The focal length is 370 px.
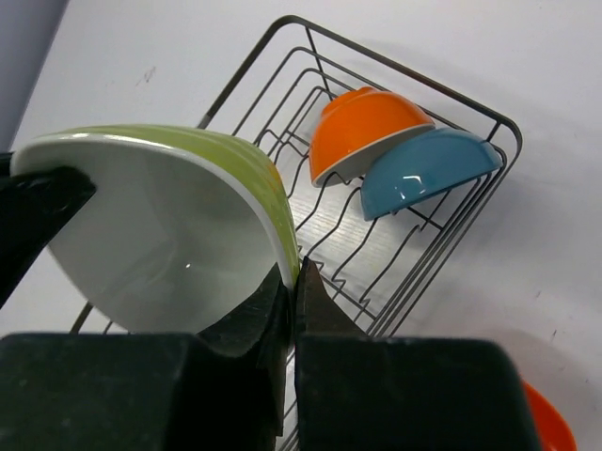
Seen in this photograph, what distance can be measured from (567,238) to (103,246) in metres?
0.373

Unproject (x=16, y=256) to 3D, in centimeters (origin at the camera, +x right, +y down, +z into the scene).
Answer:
(-10.2, 1.2, 12.8)

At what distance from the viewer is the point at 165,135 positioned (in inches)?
4.38

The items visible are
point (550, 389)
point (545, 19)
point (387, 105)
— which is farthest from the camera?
point (545, 19)

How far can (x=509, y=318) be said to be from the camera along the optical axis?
0.343 m

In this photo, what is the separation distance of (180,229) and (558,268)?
0.333m

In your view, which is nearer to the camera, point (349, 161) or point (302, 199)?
point (349, 161)

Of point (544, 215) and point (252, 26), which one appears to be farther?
point (252, 26)

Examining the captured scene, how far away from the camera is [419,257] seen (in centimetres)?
37.6

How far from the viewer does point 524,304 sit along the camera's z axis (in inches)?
13.40

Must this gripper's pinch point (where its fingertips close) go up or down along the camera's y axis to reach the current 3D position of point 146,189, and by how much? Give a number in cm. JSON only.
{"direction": "up", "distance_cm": 3.3}

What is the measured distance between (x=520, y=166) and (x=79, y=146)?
37.1 centimetres

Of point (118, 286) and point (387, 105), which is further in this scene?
point (387, 105)

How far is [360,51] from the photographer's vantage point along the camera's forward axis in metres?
0.318

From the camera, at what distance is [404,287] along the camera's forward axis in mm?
373

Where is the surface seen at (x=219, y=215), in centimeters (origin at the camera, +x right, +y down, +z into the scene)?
(-4.2, -0.4, 17.7)

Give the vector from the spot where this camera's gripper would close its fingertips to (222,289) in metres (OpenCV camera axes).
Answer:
(-0.038, 0.015, 0.036)

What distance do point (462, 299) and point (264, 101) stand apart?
12.93 inches

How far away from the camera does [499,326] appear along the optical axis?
344mm

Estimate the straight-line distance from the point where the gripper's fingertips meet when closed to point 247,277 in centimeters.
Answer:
4.2

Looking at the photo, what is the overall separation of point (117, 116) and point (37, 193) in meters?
0.502

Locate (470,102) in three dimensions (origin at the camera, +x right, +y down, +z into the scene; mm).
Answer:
(122, -91, 276)

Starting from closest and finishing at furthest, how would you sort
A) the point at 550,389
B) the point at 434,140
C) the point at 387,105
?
1. the point at 434,140
2. the point at 387,105
3. the point at 550,389

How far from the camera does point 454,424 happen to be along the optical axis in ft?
0.098

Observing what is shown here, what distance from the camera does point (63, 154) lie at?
4.93 inches

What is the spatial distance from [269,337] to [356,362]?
0.161 ft

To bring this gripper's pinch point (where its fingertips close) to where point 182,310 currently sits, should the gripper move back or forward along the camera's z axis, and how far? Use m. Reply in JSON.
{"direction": "forward", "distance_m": 0.032}
